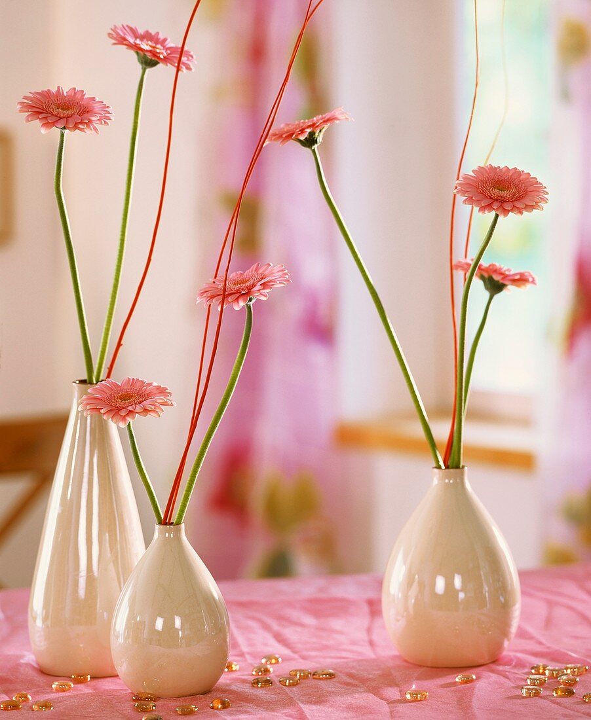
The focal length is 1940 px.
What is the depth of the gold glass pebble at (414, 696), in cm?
172.0
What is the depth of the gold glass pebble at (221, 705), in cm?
170.2
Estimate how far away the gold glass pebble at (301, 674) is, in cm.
179.4
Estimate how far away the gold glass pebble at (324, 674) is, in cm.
179.1
